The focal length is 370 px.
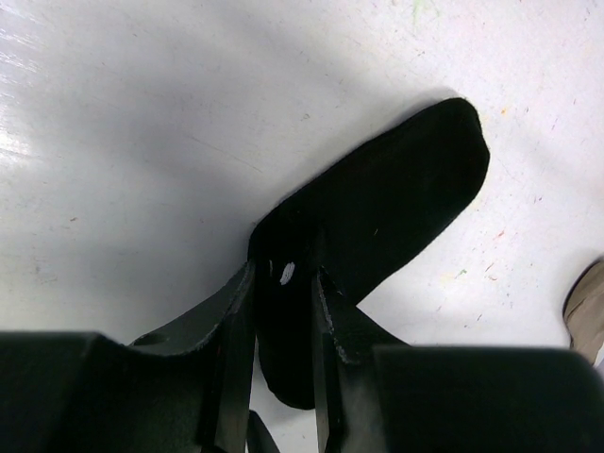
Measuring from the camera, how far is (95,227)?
125 millimetres

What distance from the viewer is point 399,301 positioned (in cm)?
23.3

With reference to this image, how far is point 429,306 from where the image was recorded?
0.25 metres

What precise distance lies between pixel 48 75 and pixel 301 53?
0.08 m

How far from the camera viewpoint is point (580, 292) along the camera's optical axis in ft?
1.23

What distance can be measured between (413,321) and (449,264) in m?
0.04

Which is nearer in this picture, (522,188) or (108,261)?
(108,261)

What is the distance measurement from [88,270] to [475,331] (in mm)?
291

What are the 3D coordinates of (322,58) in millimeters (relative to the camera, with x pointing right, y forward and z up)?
(8, 139, 64)

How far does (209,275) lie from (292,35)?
0.322 ft

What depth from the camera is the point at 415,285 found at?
23.4 cm

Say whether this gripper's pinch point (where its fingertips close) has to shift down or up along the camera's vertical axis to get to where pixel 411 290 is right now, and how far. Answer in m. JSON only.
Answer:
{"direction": "down", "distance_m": 0.021}

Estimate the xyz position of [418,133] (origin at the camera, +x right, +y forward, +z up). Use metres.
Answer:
(0.055, 0.170, 0.044)

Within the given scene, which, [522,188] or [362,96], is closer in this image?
[362,96]

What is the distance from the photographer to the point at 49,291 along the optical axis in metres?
0.13

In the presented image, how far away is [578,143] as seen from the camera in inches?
10.17

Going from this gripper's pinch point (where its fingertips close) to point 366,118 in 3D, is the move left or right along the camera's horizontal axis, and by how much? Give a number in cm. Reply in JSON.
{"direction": "right", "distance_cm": 3.5}

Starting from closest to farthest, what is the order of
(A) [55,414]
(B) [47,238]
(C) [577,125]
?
(A) [55,414] → (B) [47,238] → (C) [577,125]

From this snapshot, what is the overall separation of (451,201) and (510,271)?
13.1 cm

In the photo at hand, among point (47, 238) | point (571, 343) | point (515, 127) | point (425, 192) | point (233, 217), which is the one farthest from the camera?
point (571, 343)

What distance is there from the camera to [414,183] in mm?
182

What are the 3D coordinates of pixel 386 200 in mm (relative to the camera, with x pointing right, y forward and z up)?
(41, 178, 14)

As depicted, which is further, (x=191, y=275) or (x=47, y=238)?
(x=191, y=275)

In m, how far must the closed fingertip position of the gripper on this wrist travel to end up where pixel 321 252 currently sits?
0.02

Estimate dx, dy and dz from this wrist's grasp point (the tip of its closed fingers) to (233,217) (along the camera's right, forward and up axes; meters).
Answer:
(-0.021, 0.000, 0.022)

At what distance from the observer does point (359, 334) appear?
0.08 metres

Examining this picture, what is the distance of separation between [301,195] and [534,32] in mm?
153
